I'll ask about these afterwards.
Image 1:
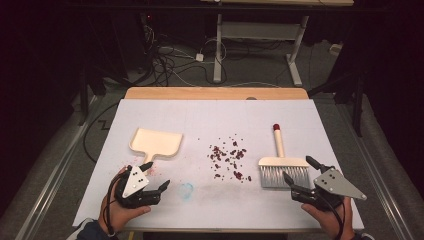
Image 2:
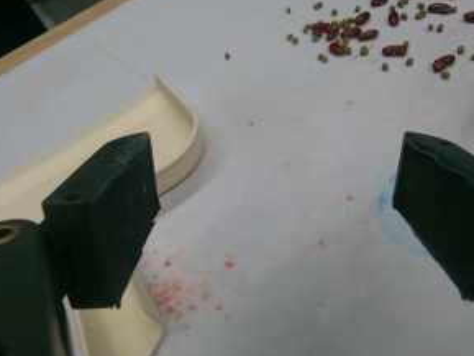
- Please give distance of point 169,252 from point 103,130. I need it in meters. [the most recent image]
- 0.123 metres
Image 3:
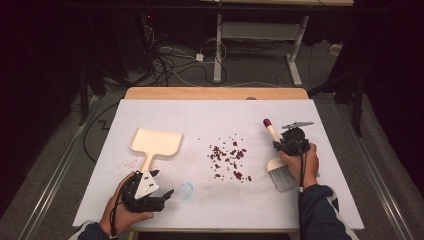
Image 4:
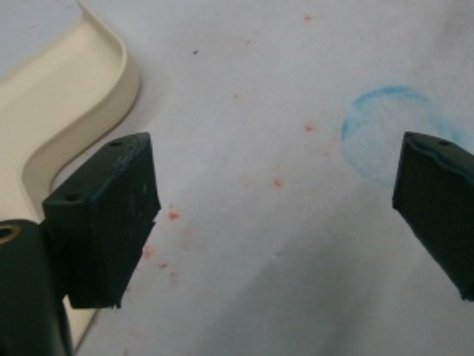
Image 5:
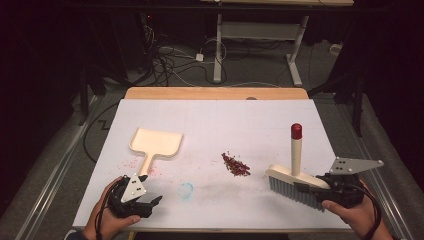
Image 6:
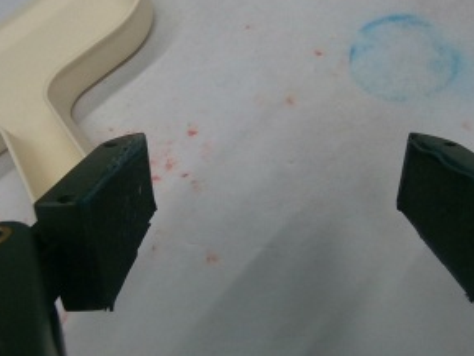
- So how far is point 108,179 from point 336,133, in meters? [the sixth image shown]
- 0.094 metres
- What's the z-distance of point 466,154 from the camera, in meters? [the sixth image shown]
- 0.082 metres
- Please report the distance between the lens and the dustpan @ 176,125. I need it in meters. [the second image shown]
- 0.246 metres
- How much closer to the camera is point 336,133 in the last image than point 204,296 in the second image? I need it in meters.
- 0.022 metres
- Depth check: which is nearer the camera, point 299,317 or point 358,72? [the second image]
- Point 299,317
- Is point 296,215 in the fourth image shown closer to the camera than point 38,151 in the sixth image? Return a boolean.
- True
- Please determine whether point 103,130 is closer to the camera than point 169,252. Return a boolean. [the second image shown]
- False
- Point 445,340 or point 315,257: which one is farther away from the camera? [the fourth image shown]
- Point 315,257
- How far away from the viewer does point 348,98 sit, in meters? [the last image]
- 0.150 metres
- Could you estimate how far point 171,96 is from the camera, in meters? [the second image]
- 0.249 metres
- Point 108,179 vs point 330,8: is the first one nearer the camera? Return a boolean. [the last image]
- True
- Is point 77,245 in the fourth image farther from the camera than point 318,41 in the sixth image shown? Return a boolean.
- False
